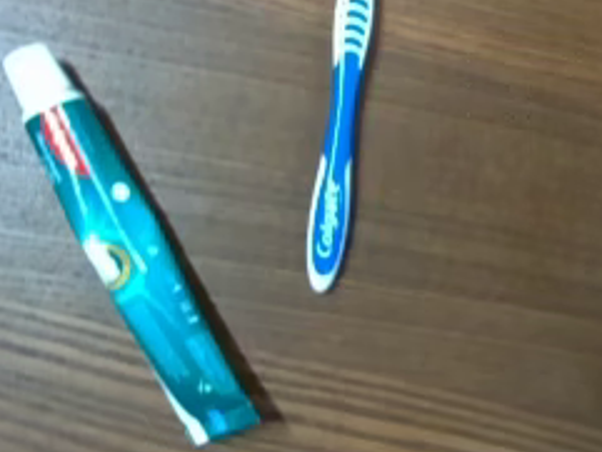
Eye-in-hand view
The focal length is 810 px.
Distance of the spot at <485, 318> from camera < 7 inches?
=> no
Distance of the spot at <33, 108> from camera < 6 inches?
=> no
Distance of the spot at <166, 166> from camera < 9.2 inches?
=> no
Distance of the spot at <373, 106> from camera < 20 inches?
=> yes
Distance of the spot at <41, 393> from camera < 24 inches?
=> yes
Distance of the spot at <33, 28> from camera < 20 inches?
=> yes
